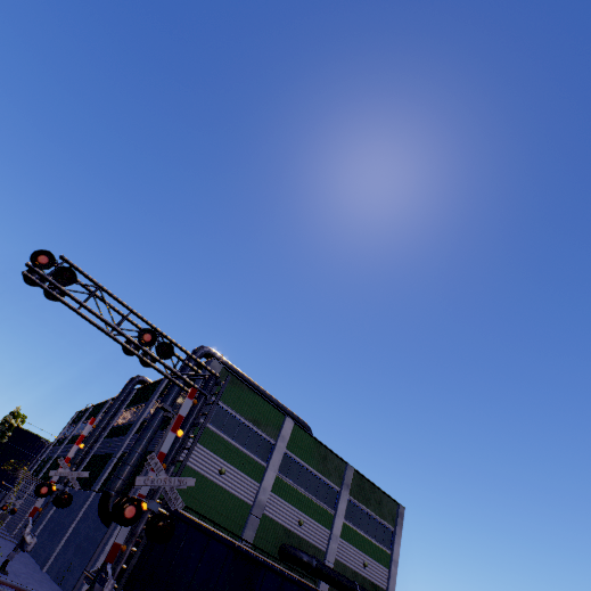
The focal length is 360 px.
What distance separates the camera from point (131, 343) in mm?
14024

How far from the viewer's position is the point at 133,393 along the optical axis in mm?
37300

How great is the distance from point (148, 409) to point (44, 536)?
38.2ft

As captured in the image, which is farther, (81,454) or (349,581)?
(81,454)

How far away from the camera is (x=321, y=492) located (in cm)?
3002

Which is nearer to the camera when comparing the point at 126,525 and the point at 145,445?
the point at 126,525

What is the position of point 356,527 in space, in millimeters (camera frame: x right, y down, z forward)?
(5189, 20066, 31176)

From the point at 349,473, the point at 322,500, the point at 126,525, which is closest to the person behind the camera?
the point at 126,525

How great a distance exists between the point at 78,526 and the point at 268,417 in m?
14.6

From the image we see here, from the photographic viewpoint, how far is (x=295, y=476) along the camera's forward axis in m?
28.8

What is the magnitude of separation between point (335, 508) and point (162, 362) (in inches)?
957

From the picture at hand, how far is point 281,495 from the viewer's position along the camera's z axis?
27.2 m

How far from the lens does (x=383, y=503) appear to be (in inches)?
1350

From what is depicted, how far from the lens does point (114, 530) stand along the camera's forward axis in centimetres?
1936

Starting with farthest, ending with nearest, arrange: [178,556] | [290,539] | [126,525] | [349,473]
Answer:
[349,473]
[290,539]
[178,556]
[126,525]

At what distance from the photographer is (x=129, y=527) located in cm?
1020

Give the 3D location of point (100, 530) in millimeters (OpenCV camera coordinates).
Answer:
(-11594, 14052, 21046)

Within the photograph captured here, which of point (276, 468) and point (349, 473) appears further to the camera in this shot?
point (349, 473)

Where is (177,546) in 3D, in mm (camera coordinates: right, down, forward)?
(-5573, 11824, 16719)

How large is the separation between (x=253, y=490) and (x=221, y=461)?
335 centimetres

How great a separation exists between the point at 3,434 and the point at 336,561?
62.6 meters

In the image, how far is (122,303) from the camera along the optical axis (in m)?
13.1

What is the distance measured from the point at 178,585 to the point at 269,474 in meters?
11.2
